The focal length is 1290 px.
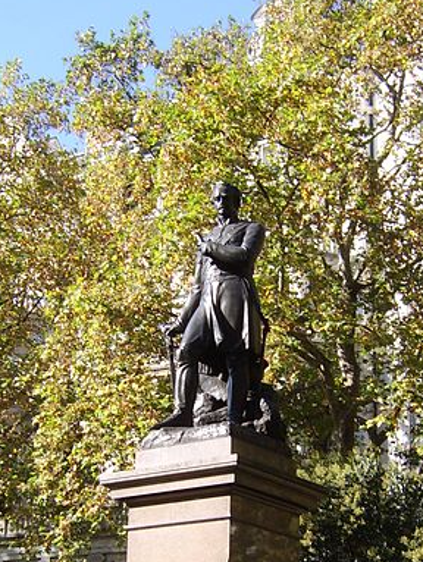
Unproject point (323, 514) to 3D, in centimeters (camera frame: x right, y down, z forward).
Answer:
(245, 509, 2776)

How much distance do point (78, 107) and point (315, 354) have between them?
11307 mm

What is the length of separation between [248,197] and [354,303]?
3.08 metres

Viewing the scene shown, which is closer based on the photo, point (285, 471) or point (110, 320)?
point (285, 471)

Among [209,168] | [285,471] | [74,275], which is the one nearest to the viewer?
[285,471]

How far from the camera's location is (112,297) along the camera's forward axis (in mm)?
26162

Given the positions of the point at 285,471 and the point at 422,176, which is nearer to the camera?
the point at 285,471

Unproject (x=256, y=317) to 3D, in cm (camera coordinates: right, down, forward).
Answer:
(43, 36, 1248)

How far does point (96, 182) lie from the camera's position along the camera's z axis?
3195 centimetres

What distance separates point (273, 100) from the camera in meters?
26.7

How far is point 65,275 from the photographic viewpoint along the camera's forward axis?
106 feet

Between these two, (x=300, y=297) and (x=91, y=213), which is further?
(x=91, y=213)

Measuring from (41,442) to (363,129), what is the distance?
367 inches

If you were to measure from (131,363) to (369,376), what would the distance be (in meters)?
5.91

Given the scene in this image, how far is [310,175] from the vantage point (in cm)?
2577

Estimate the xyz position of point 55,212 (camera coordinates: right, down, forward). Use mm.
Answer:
(-3944, -1725, 32891)

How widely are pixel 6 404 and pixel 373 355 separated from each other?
915 centimetres

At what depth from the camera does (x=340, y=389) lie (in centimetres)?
2756

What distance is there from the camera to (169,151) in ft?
88.7

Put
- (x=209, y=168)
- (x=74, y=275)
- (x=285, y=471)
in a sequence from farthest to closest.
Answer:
1. (x=74, y=275)
2. (x=209, y=168)
3. (x=285, y=471)

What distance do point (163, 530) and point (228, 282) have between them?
100 inches

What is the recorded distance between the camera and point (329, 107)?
2625 cm

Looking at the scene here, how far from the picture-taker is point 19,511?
99.8ft
